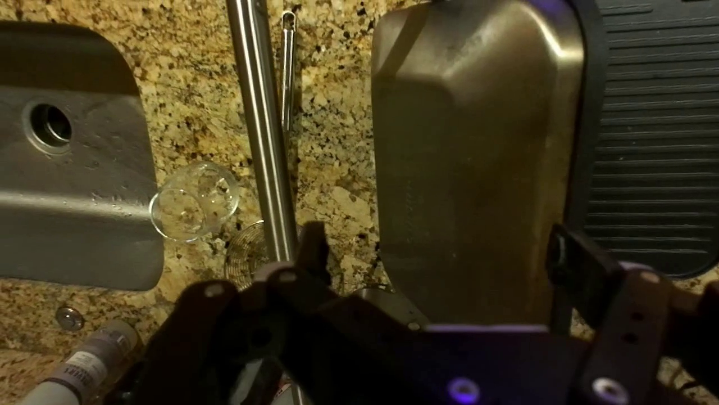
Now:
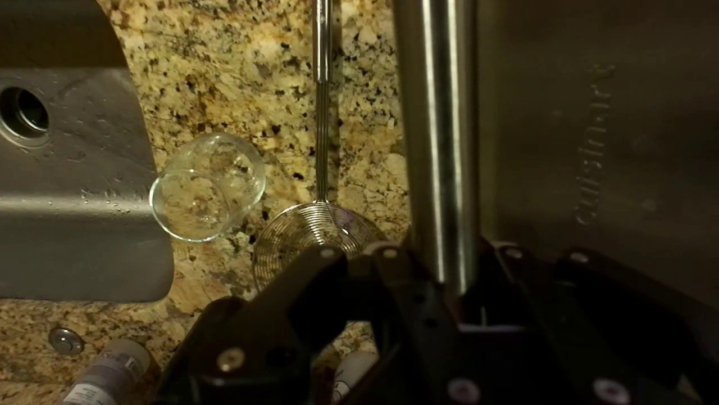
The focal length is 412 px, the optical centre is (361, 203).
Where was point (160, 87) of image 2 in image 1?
[165, 123]
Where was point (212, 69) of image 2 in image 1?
[205, 114]
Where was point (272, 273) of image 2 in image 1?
[241, 273]
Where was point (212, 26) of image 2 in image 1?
[207, 84]
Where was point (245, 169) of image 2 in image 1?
[224, 189]
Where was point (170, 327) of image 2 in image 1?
[156, 312]
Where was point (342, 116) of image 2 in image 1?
[300, 155]
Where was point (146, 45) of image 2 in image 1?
[157, 92]
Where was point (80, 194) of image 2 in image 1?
[91, 197]
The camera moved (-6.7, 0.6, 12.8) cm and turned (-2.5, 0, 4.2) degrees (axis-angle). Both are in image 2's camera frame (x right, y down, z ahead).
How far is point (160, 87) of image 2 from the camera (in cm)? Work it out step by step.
Same point in image 1: (165, 123)
Lens distortion: small
Without the rotation = (165, 123) rotated by (2.5, 0, -4.2) degrees = (157, 119)
Parallax in y = 119 - 87 = 32 px
Pixels from centre = 119 - 203 = -84 px
Depth = (focal length * move down - pixels from centre * move ahead) / parallax = (412 * 0.6 - (-84) * 12.8) / 32 = (247.2 - (-1075.2)) / 32 = 1322.4 / 32 = 41.3 cm
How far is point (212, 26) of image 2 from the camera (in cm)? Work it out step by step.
Same point in image 1: (207, 84)
Lens distortion: small
Without the rotation = (207, 84) rotated by (2.5, 0, -4.2) degrees = (196, 76)
Parallax in y = 76 - 26 = 50 px
Pixels from centre = 76 - 203 = -127 px
Depth = (focal length * move down - pixels from centre * move ahead) / parallax = (412 * 0.6 - (-127) * 12.8) / 50 = (247.2 - (-1625.6)) / 50 = 1872.8 / 50 = 37.5 cm
